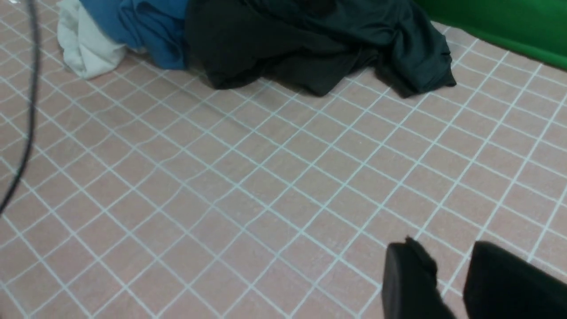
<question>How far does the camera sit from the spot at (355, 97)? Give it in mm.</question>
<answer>~556 mm</answer>
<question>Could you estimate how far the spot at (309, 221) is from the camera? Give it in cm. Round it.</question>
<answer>~44 cm</answer>
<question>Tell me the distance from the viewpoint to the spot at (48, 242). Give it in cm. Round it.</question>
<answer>~44 cm</answer>
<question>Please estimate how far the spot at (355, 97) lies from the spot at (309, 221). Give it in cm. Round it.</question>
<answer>~21 cm</answer>
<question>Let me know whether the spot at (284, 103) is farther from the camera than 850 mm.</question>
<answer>no</answer>
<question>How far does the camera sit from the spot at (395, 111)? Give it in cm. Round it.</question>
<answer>~53 cm</answer>
